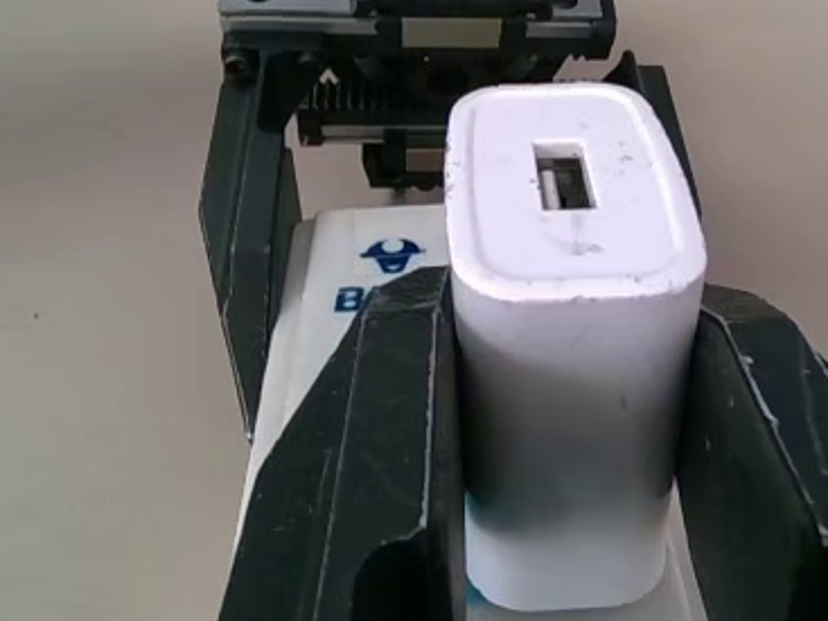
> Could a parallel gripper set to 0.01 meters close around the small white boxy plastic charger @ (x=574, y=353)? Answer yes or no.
no
